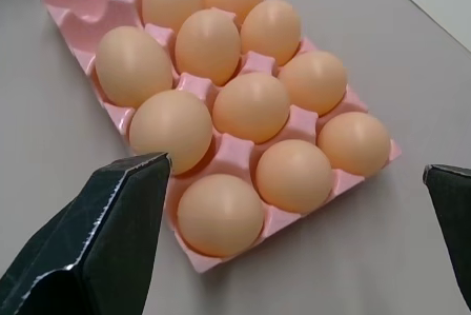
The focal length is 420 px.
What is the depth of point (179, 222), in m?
0.195
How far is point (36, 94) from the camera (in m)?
0.249
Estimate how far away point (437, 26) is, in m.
0.368
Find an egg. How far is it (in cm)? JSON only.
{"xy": [220, 210], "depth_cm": 18.7}
